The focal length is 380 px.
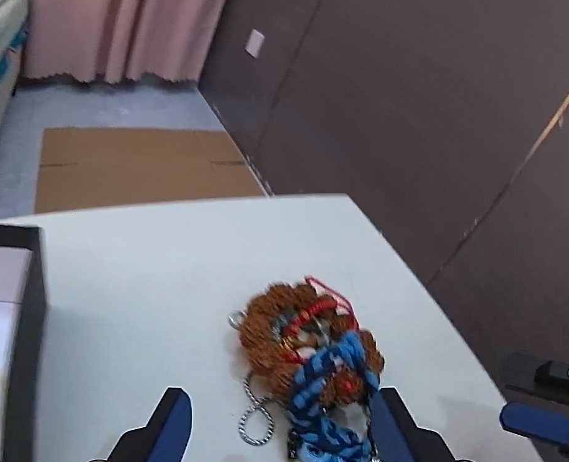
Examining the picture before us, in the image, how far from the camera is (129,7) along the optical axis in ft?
3.891

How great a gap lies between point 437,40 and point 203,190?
0.734 metres

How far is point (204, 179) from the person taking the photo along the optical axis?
3.719ft

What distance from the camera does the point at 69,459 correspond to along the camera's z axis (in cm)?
13.0

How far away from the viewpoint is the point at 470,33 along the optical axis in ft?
1.976

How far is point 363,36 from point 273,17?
459mm

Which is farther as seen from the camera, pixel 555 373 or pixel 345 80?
pixel 345 80

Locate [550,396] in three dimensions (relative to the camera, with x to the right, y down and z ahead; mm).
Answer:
(125, 70, 133)

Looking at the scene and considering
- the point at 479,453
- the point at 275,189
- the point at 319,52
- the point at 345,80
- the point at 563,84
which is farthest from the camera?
the point at 275,189

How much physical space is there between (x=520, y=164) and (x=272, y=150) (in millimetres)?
760

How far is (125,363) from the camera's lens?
7.10 inches

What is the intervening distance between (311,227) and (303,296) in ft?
0.339

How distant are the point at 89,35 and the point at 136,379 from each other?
58.54 inches

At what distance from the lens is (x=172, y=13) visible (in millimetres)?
1316

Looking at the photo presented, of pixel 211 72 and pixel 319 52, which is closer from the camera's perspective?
pixel 319 52

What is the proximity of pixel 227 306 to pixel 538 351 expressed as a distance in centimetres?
54.8

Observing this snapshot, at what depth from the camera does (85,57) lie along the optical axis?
1.259 m

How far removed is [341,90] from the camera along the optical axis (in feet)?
2.976

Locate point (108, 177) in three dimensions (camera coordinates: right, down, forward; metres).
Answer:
(-0.488, -0.166, 0.990)

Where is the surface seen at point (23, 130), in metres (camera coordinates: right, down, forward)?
(-0.854, -0.375, 1.033)

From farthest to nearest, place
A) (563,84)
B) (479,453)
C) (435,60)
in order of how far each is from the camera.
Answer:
1. (435,60)
2. (563,84)
3. (479,453)

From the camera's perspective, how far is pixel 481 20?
578 millimetres

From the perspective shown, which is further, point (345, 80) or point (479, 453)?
point (345, 80)
